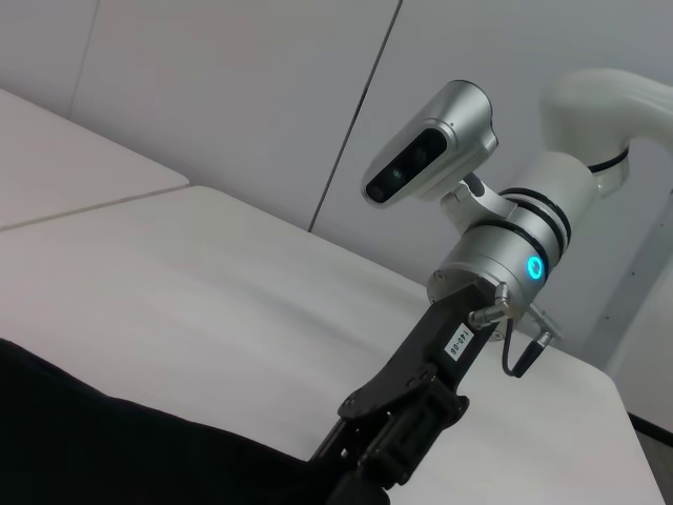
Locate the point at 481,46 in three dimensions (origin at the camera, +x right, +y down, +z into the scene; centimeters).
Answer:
(17.7, -24.5, 75.6)

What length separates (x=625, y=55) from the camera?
2.382ft

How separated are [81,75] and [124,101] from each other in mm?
69

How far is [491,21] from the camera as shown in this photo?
74.8 cm

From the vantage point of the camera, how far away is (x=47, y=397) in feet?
1.14

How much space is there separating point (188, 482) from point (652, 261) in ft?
6.14

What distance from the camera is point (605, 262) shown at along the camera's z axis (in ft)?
2.58

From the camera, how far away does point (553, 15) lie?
28.81 inches

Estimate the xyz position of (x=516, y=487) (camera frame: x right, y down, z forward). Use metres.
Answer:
(0.133, 0.164, 0.458)

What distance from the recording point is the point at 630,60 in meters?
0.73

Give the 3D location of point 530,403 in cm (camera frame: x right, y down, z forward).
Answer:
(18.7, 13.7, 60.0)

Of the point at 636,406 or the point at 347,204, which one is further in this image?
the point at 636,406

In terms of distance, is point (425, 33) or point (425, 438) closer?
point (425, 438)

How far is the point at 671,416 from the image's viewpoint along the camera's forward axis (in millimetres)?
2178

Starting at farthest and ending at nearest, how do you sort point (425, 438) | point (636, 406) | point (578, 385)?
point (636, 406), point (578, 385), point (425, 438)

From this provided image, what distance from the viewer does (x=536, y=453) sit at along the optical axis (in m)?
0.51

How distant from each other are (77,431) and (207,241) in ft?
1.16

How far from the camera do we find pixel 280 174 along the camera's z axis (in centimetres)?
85.2

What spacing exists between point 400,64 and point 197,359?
1.587 feet

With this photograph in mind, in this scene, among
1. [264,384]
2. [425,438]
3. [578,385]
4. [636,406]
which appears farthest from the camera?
[636,406]

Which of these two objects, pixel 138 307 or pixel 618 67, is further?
pixel 618 67

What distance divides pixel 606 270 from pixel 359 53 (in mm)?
403

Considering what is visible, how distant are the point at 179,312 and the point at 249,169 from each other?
15.39 inches
